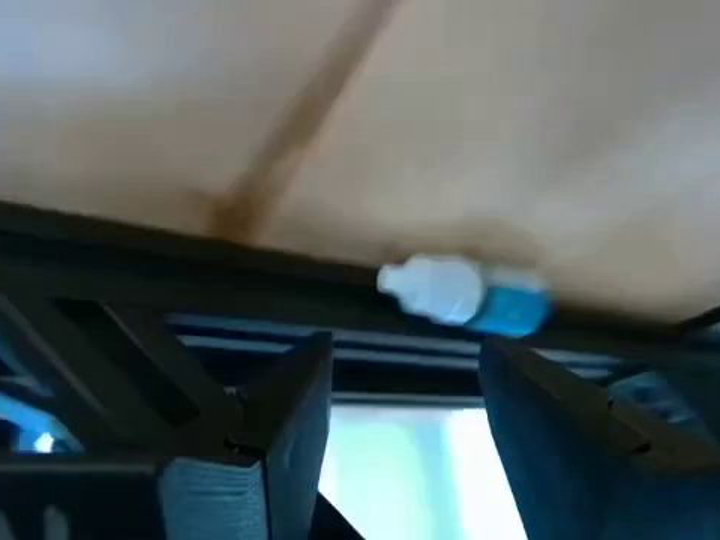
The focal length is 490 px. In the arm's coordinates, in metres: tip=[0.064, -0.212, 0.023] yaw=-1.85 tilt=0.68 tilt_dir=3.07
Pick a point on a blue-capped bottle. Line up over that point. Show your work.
Blue-capped bottle: at (465, 293)
Going straight down, the gripper lands at: (387, 236)
Gap right in the picture ≈ 0.020 m
Gap up in the picture ≈ -0.017 m
Picture right, in the arm's axes = (cos(yaw), sin(yaw)) = (cos(-1.85), sin(-1.85)) = (-0.276, -0.961)
Picture up, in the arm's axes = (-sin(yaw), cos(yaw)) = (0.961, -0.276)
Move = gap right × picture right + gap up × picture up = 0.020 × (-0.276, -0.961) + (-0.017) × (0.961, -0.276) = (-0.022, -0.015) m
New position = tip + move = (0.064, -0.212) + (-0.022, -0.015) = (0.042, -0.227) m
Length of the move = √((-0.022)² + (-0.015)²) = 0.027 m
Lined up already (within 0.02 m)? 0.027 ≥ 0.02, so no
